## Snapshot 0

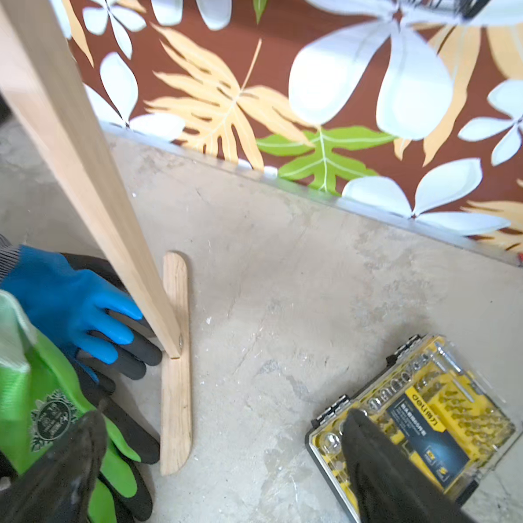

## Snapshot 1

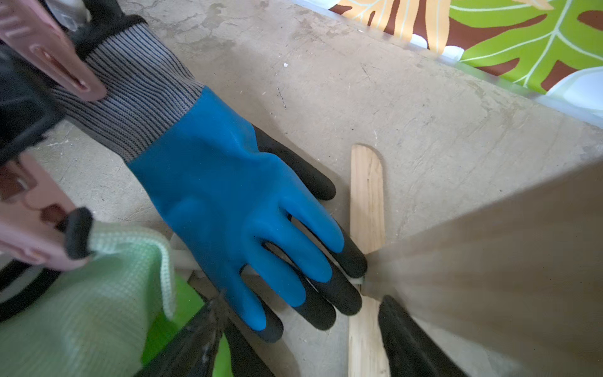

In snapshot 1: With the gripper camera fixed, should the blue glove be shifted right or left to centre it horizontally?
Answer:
Right.
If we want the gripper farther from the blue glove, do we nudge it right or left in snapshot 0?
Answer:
Right.
